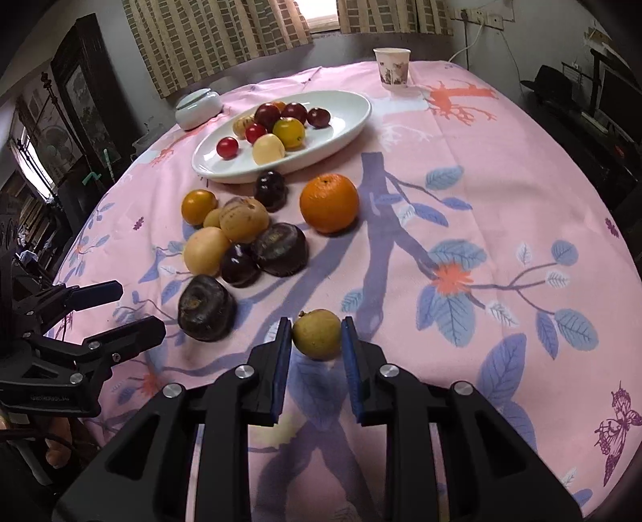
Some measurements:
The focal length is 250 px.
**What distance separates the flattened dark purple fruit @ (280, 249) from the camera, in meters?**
~0.170 m

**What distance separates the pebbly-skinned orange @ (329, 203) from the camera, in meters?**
~0.172 m

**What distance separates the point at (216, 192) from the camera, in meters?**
~0.272 m

